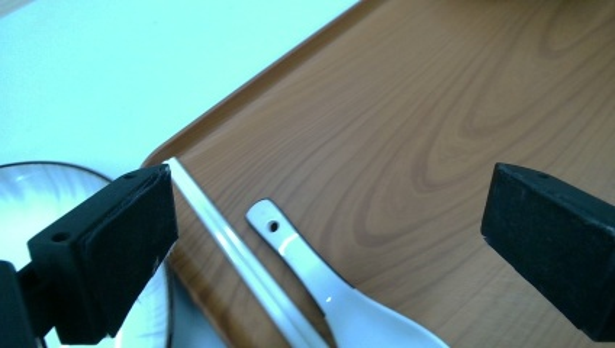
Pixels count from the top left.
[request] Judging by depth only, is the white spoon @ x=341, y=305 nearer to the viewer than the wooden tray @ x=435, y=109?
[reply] yes
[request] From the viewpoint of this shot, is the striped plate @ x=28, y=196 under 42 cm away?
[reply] yes
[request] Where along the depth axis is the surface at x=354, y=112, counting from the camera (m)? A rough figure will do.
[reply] about 0.20 m
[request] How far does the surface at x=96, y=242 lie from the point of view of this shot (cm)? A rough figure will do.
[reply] about 6 cm
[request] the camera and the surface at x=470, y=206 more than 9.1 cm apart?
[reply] yes
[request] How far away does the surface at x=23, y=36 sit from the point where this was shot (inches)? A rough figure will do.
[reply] about 10 in
